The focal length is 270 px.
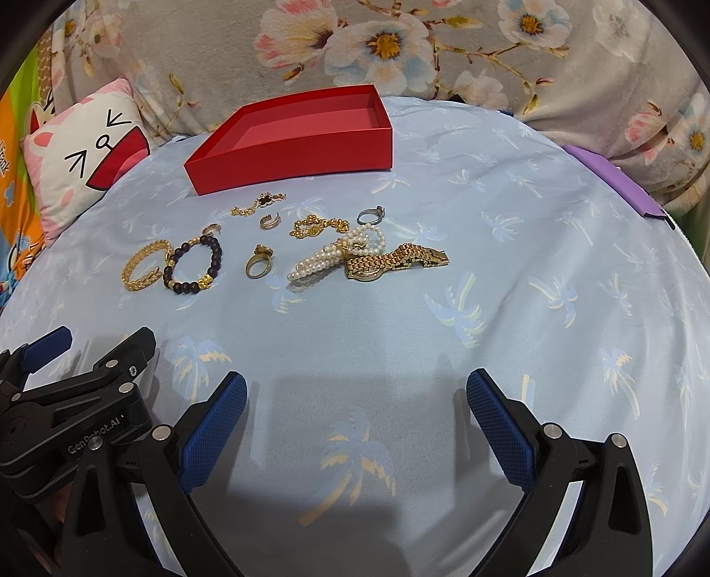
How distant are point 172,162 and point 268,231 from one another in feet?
1.304

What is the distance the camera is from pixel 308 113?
16.22 inches

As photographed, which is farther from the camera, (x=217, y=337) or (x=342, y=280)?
(x=342, y=280)

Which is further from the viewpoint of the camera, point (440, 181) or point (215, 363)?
point (440, 181)

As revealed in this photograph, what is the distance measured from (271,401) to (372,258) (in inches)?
4.20

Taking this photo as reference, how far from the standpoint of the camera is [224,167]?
0.852 feet

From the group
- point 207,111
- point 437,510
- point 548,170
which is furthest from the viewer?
point 207,111

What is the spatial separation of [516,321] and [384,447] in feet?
0.340

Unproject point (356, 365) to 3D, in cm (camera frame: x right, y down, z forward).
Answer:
(0.0, 3.4, 13.6)

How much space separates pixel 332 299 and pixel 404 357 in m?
0.057

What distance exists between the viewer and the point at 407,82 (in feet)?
1.441

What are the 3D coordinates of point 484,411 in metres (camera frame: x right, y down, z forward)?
(0.050, 0.045, 0.093)

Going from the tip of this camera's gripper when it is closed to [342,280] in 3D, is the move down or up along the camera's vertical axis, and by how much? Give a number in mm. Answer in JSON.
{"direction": "up", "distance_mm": 48}

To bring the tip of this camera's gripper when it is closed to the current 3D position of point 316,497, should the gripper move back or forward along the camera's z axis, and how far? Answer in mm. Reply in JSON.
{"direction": "back", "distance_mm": 35}

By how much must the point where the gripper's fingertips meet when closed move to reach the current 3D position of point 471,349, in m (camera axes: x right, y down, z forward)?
(0.061, -0.009, 0.008)

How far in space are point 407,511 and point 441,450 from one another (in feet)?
0.105

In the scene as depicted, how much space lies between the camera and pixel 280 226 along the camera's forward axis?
0.727 ft

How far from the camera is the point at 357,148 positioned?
255 mm

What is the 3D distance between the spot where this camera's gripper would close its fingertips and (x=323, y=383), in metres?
0.018

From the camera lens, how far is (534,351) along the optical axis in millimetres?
130

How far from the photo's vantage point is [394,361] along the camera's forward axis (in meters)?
0.137

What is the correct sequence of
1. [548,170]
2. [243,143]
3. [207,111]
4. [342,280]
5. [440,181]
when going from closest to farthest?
[342,280]
[440,181]
[548,170]
[243,143]
[207,111]

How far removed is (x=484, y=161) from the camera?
31.1cm

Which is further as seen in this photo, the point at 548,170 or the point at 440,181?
the point at 548,170

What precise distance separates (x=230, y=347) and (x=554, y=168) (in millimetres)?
478

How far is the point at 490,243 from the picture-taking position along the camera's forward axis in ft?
0.637

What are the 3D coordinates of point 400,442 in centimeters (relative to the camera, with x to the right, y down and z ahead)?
(2.0, 6.4, 10.9)
